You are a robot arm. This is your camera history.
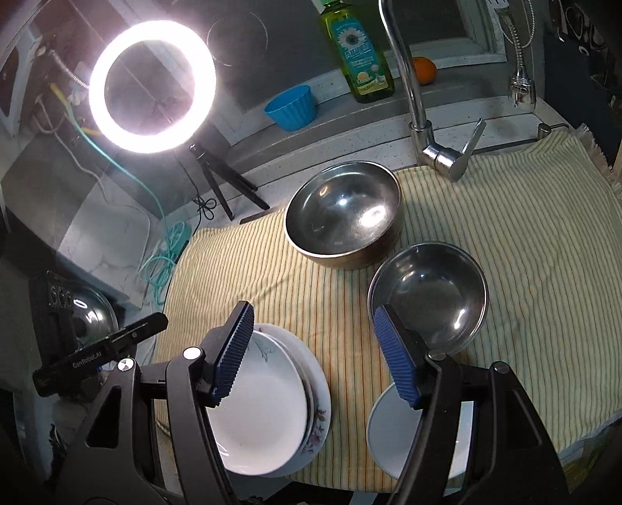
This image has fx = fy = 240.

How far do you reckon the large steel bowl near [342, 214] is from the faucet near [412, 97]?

18.4 cm

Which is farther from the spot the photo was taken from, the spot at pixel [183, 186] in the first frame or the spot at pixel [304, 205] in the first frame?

the spot at pixel [183, 186] in the first frame

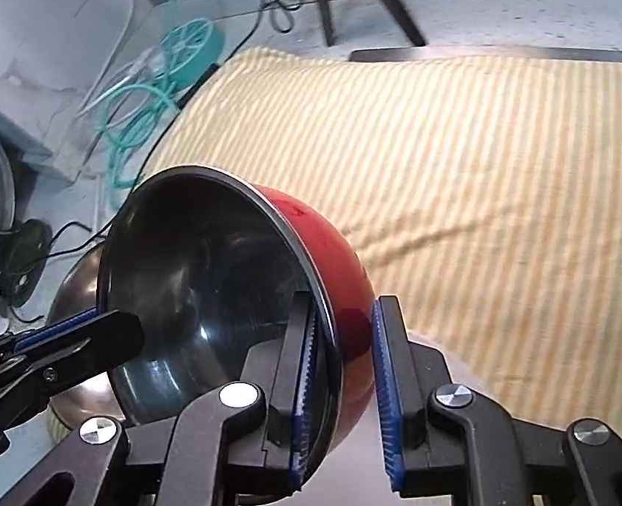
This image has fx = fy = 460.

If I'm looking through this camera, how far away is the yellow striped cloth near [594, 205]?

22.8 cm

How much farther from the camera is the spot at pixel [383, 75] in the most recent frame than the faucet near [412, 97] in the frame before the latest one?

10.6 cm

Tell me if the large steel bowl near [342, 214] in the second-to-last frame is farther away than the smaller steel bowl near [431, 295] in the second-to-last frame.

yes

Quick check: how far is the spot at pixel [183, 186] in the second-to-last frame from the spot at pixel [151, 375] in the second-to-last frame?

63.9 cm

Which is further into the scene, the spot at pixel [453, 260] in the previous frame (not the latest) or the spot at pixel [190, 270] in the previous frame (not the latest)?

the spot at pixel [190, 270] in the previous frame (not the latest)

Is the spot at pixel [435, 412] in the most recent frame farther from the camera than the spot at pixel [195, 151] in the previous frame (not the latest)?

no

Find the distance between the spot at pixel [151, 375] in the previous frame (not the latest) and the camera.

6.1 cm

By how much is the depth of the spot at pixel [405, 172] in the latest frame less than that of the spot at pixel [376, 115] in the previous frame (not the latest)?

10.8 cm

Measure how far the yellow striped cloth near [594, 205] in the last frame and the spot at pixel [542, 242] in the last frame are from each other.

4.0 cm

